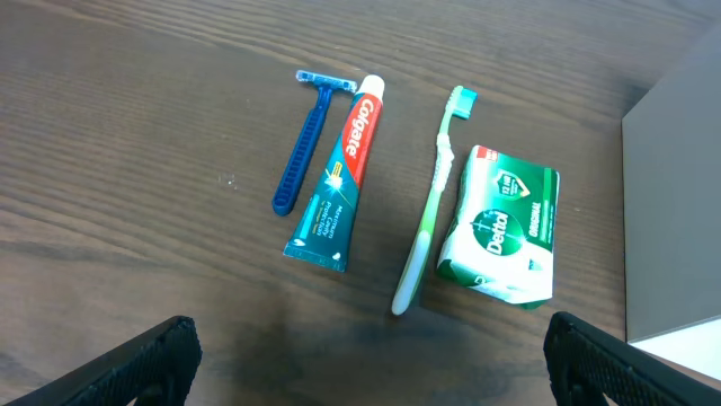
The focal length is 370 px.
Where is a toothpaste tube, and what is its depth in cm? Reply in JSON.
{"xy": [319, 244], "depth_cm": 20.3}
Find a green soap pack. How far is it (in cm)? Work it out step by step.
Location: (497, 253)
Opposite edges: (455, 213), (552, 240)
Apparent size = √((552 − 455)² + (240 − 213)²) = 101 px
Actual size ≈ 5.2 cm
Depth = focal length × actual size ÷ apparent size = 370 × 5.2 ÷ 101 = 19.0 cm
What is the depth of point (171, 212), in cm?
21.3
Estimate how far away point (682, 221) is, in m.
0.186
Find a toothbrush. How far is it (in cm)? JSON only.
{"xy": [462, 99], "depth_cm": 27.7}
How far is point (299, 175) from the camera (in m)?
0.229
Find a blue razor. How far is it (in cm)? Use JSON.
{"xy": [329, 84], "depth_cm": 27.1}
